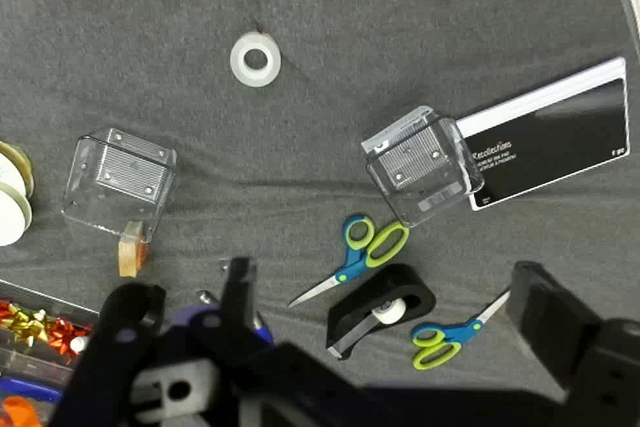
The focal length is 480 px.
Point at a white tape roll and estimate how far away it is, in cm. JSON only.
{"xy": [255, 77], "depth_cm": 52.1}
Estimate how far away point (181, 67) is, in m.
0.517
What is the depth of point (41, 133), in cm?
54.6
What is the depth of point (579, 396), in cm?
8.5
